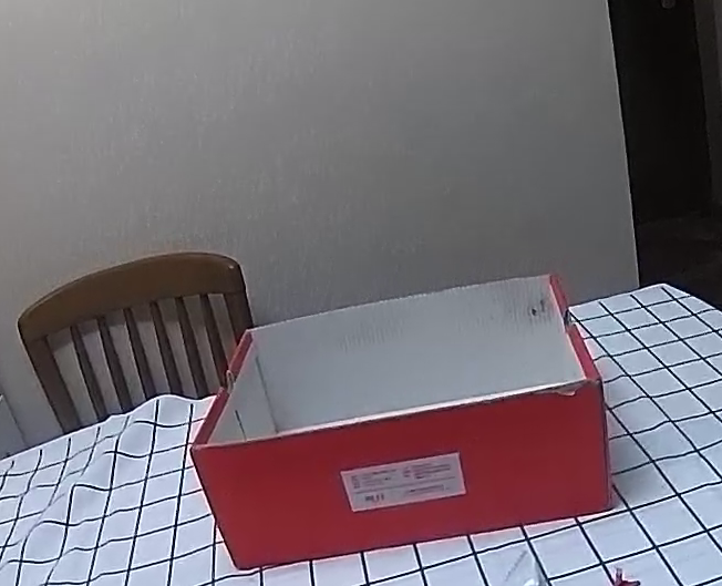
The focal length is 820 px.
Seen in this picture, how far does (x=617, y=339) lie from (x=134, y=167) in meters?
0.944

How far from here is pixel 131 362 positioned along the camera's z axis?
1.499 m

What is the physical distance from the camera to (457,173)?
1518 mm

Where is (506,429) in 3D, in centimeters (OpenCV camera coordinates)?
(9.3, 8.7, 51.8)

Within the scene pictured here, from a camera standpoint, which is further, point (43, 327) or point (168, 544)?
point (43, 327)

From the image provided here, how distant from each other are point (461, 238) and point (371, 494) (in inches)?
41.52

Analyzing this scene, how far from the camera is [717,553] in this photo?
1.550 feet

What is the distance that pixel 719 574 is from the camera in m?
0.454

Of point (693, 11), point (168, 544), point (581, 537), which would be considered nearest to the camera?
point (581, 537)

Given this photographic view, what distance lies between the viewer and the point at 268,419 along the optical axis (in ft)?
2.407

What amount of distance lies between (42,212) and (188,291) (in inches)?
12.44

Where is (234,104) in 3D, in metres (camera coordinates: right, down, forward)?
(-0.226, -0.334, 1.417)

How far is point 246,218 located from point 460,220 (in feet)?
1.297

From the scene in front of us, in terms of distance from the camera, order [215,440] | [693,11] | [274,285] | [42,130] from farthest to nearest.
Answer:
[693,11]
[274,285]
[42,130]
[215,440]

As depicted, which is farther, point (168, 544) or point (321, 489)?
point (168, 544)

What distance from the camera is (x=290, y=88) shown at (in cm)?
142.4

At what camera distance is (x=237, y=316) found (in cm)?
138.3

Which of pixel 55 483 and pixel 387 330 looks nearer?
pixel 387 330

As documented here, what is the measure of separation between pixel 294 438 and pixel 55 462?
0.419 m

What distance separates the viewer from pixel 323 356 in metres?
0.738

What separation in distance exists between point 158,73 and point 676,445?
3.621 feet

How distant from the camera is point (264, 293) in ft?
5.000

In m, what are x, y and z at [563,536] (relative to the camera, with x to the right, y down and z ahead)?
(0.136, 0.163, 0.528)
